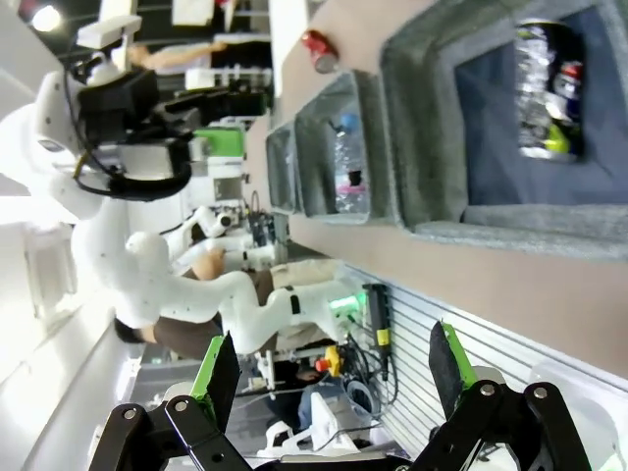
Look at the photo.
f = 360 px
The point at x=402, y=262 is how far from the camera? Depth: 0.535 metres.
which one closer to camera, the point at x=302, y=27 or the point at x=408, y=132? The point at x=408, y=132.
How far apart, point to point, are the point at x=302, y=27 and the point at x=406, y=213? About 1.235 metres.
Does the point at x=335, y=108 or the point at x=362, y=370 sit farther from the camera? The point at x=362, y=370, it's more distant.
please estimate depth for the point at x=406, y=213 Somewhere near 0.384 metres.
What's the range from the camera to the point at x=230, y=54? It's about 3.197 metres away.
